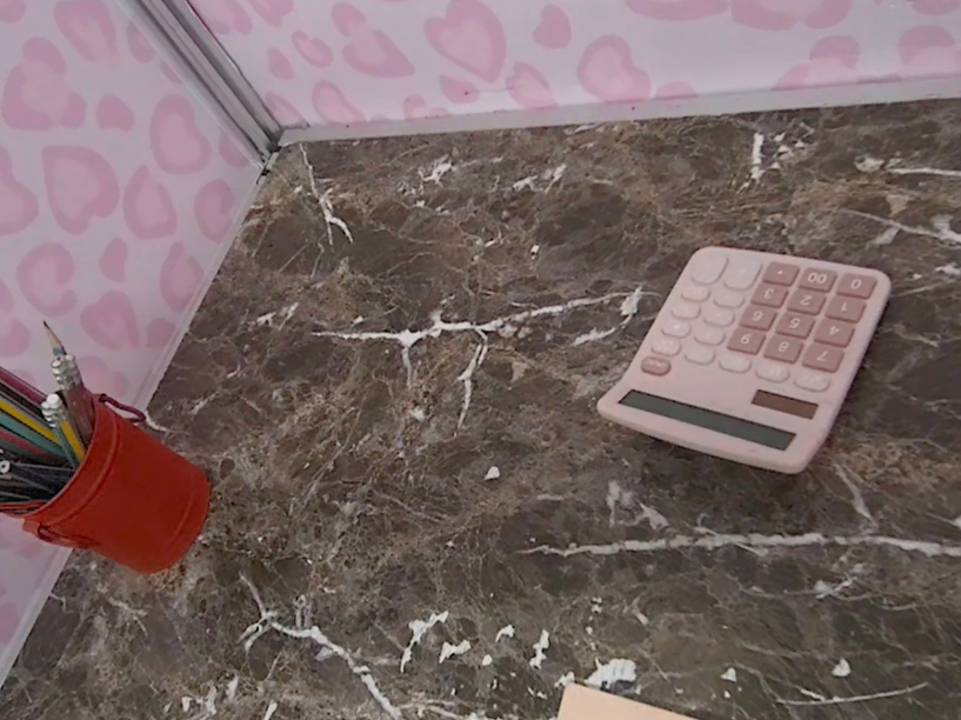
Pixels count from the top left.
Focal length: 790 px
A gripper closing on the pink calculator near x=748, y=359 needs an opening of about 4.6 inches.
